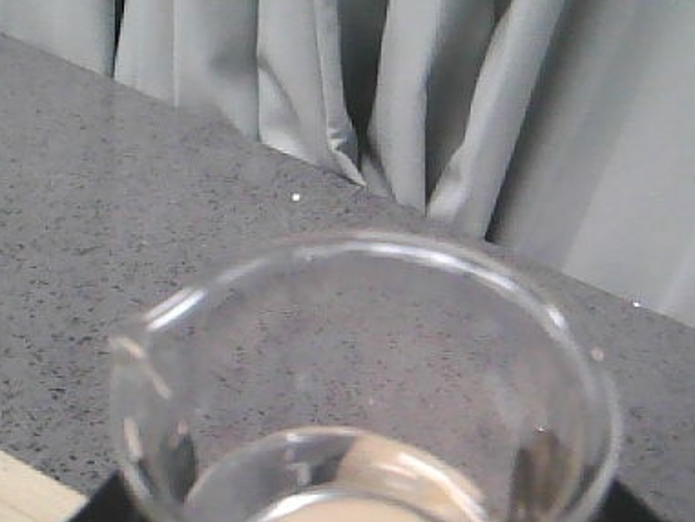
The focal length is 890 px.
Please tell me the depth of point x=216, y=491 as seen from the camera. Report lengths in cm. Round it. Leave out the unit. 12
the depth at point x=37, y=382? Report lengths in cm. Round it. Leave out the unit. 37
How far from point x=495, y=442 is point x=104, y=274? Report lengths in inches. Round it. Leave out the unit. 14
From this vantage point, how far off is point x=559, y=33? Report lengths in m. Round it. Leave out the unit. 0.51
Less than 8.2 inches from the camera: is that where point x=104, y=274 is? no
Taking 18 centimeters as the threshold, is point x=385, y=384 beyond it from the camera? no
